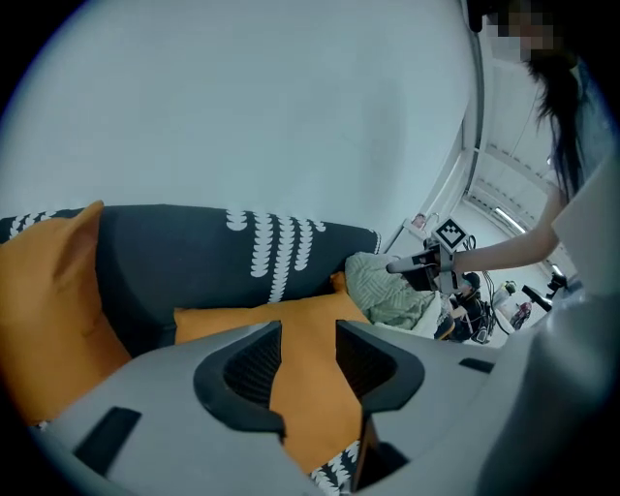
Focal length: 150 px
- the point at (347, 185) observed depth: 49.7 cm.
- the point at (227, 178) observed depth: 28.2 cm.
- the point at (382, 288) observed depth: 52.0 cm.
